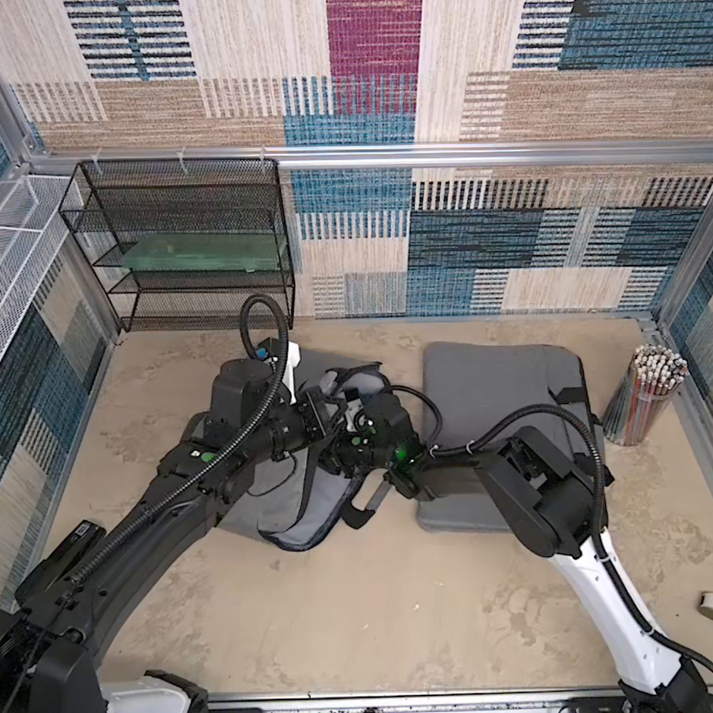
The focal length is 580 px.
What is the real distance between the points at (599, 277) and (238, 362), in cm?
86.2
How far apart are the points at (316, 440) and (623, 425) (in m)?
0.588
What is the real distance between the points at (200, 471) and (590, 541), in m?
0.426
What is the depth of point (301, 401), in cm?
71.3
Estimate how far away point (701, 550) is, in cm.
91.2
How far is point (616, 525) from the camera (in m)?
0.943
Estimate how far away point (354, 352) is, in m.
1.204
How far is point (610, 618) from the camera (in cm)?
64.5
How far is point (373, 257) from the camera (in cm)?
115.8
